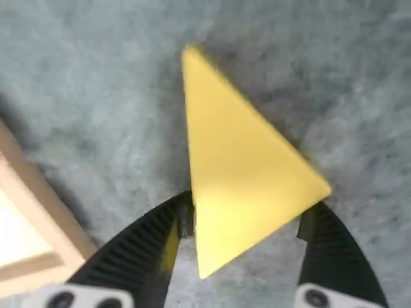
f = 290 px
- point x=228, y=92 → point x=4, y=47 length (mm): 71
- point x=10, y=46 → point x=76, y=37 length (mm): 22
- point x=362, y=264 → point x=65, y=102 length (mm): 106
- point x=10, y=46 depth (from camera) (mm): 89
